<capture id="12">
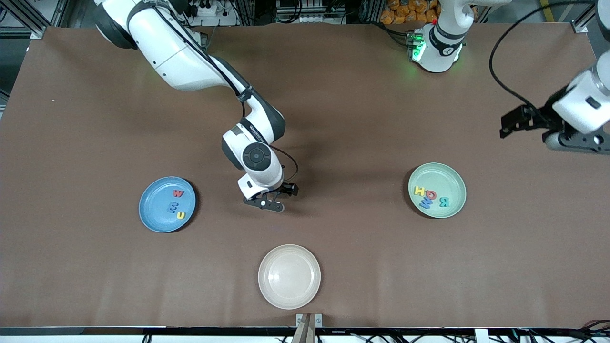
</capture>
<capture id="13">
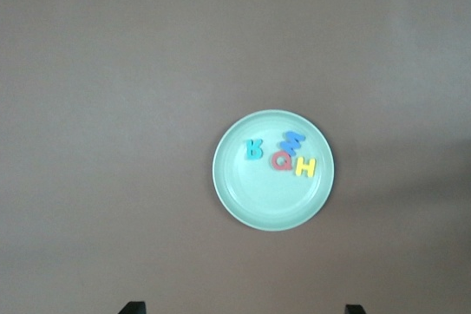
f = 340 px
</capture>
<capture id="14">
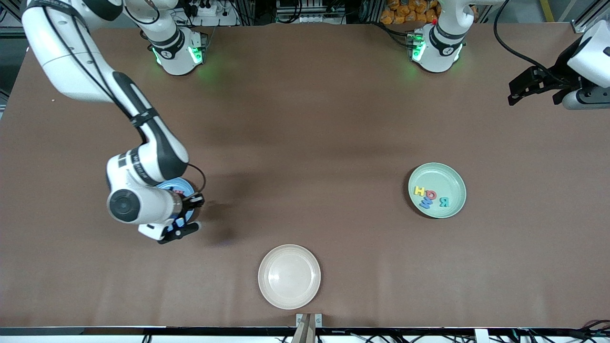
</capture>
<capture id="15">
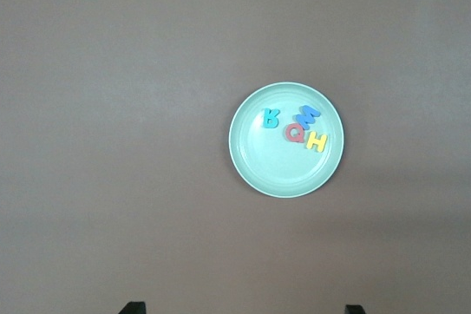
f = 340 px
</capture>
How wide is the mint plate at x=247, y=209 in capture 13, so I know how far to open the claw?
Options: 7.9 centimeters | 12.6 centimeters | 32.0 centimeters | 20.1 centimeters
20.1 centimeters
